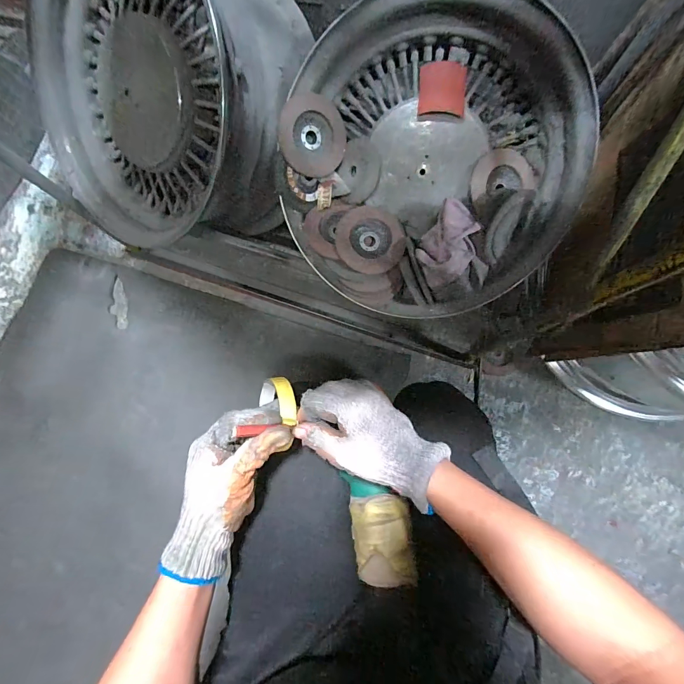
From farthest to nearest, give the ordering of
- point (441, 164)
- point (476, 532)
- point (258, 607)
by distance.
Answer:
1. point (441, 164)
2. point (258, 607)
3. point (476, 532)

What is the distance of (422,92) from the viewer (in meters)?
0.448

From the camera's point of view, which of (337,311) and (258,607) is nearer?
(258,607)

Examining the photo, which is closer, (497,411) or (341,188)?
(341,188)

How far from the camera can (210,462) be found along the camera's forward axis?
342mm

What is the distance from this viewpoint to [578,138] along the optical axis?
0.411 meters

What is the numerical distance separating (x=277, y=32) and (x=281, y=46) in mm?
17

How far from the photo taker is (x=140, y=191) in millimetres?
578

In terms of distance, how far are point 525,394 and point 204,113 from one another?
28.63 inches

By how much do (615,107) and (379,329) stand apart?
0.487 m

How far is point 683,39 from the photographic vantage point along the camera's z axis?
391 mm

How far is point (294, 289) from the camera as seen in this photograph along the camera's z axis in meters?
0.777

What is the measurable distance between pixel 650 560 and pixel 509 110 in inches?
31.65

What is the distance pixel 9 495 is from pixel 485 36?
1.115m

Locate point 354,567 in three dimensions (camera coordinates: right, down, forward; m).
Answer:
(0.014, 0.253, 0.398)

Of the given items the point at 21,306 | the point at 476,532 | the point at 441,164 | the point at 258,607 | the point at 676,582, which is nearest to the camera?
the point at 476,532

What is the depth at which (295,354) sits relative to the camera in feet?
2.429

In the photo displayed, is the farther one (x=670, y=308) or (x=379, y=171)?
(x=379, y=171)

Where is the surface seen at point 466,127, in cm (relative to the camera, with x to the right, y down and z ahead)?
(15.7, -27.0, 44.6)

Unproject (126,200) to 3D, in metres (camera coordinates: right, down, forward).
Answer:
(-0.344, -0.226, 0.565)

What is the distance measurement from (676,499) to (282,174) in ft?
2.926

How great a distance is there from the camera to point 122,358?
752 millimetres

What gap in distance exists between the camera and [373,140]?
1.555 ft
